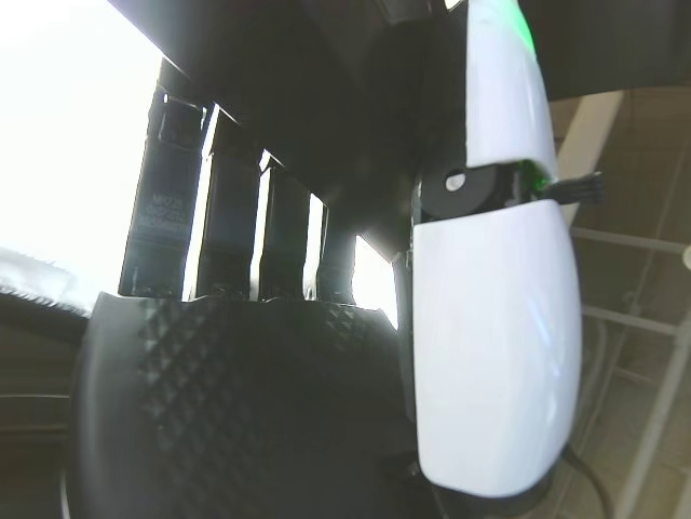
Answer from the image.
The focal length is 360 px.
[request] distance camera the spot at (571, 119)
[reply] Roughly 223.2 cm
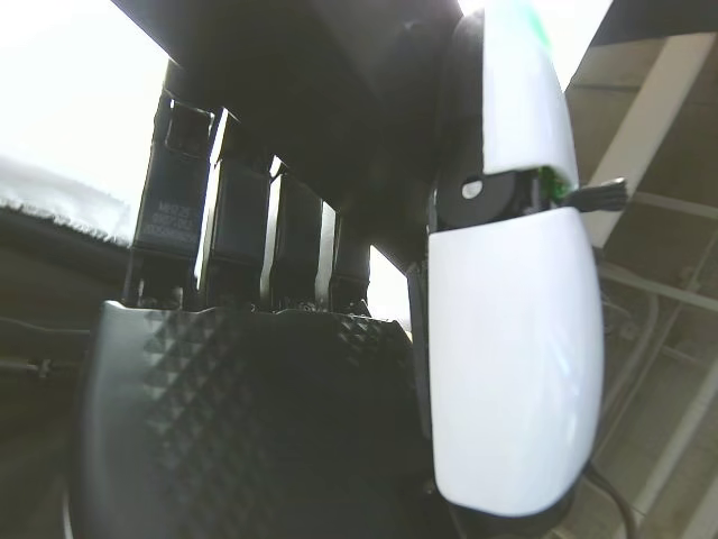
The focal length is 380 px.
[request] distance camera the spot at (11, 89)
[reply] Roughly 24.9 cm
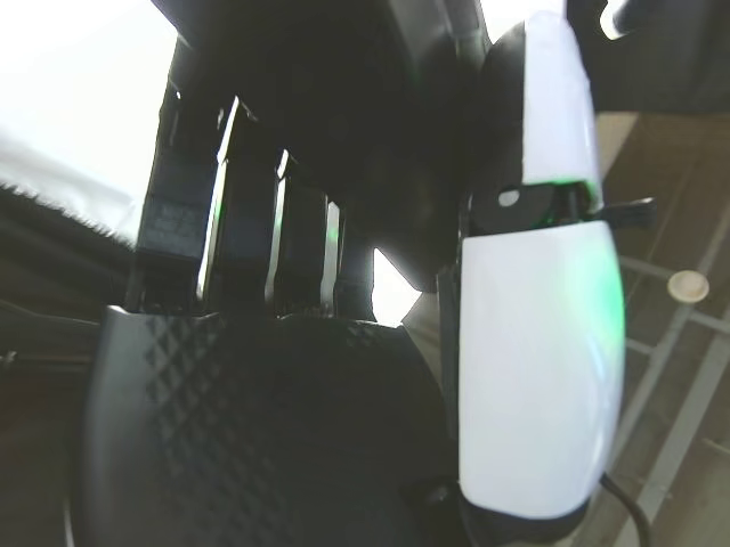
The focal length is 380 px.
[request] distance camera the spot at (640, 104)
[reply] Roughly 96.7 cm
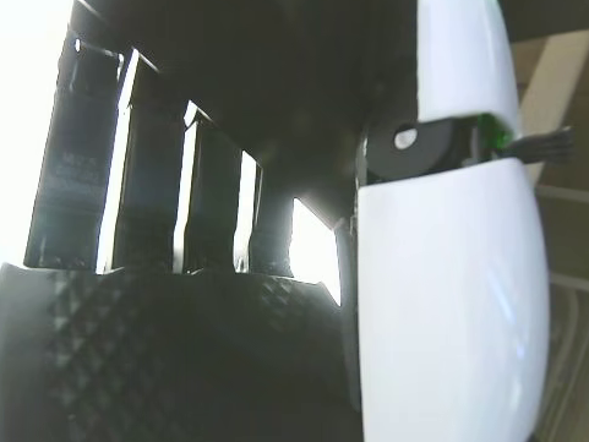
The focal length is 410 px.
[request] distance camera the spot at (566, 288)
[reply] Roughly 196.3 cm
